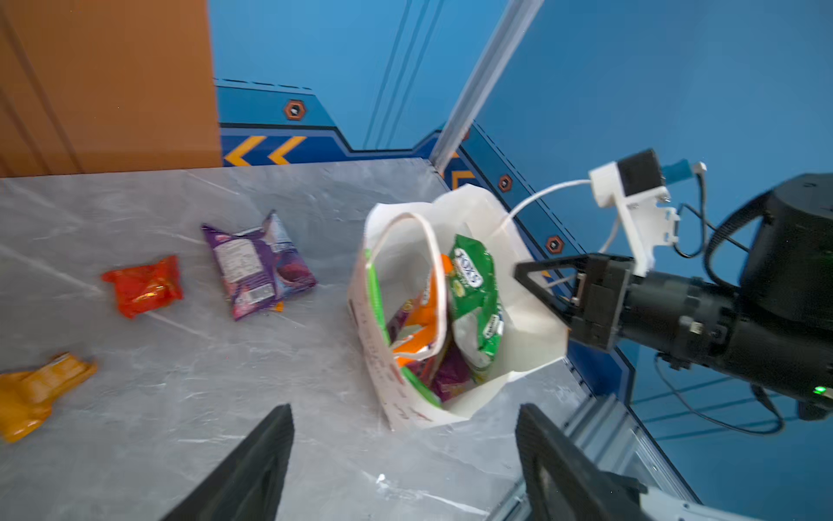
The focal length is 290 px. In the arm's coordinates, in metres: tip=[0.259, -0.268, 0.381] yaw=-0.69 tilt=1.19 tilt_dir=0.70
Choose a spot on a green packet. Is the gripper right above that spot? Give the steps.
Green packet: at (473, 283)
Spot straight below the gripper: (281, 491)
Error right in the image ~ 0.122 m
Error up in the image ~ 0.149 m
Image right, in the arm's axes = (cos(yaw), sin(yaw)) = (cos(-0.69), sin(-0.69)) = (0.771, -0.637)
Image up, in the arm's axes = (-sin(yaw), cos(yaw)) = (0.637, 0.771)
Move = error right * image right + error up * image up = 0.122 * (0.771, -0.637) + 0.149 * (0.637, 0.771) = (0.189, 0.037) m
New position = tip + move = (0.259, -0.268) + (0.189, 0.037) = (0.448, -0.231) m
Distance to move = sqrt(0.189**2 + 0.037**2) = 0.193 m
Lined up (within 0.02 m)? 0.193 >= 0.02, so no
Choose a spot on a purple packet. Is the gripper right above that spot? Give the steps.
Purple packet: at (244, 259)
Spot straight below the gripper: (281, 491)
Error right in the image ~ -0.123 m
Error up in the image ~ 0.258 m
Image right, in the arm's axes = (cos(yaw), sin(yaw)) = (cos(-0.69), sin(-0.69)) = (0.771, -0.637)
Image up, in the arm's axes = (-sin(yaw), cos(yaw)) = (0.637, 0.771)
Move = error right * image right + error up * image up = -0.123 * (0.771, -0.637) + 0.258 * (0.637, 0.771) = (0.070, 0.277) m
New position = tip + move = (0.259, -0.268) + (0.070, 0.277) = (0.329, 0.009) m
Distance to move = sqrt(0.070**2 + 0.277**2) = 0.286 m
Lined up (within 0.02 m)? 0.286 >= 0.02, so no
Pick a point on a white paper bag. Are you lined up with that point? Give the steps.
White paper bag: at (467, 212)
Spot straight below the gripper: (281, 491)
Error right in the image ~ 0.120 m
Error up in the image ~ 0.232 m
Image right, in the arm's axes = (cos(yaw), sin(yaw)) = (cos(-0.69), sin(-0.69)) = (0.771, -0.637)
Image up, in the arm's axes = (-sin(yaw), cos(yaw)) = (0.637, 0.771)
Move = error right * image right + error up * image up = 0.120 * (0.771, -0.637) + 0.232 * (0.637, 0.771) = (0.240, 0.102) m
New position = tip + move = (0.259, -0.268) + (0.240, 0.102) = (0.499, -0.166) m
Distance to move = sqrt(0.240**2 + 0.102**2) = 0.261 m
Lined up (within 0.02 m)? 0.261 >= 0.02, so no
